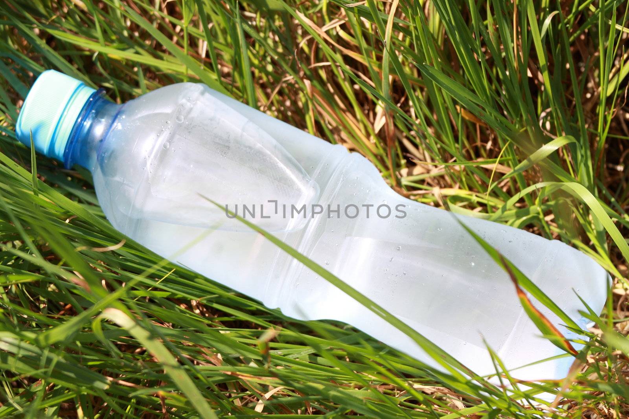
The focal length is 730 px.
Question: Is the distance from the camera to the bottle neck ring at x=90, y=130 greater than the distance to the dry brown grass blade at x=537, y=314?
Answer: yes

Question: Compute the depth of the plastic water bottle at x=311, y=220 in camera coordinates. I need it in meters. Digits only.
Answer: 0.275

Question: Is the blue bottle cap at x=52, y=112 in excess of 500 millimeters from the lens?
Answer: no

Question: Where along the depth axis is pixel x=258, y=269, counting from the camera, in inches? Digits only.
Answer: 11.0

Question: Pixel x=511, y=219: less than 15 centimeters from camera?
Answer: no

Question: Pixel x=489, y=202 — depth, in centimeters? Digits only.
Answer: 29.7

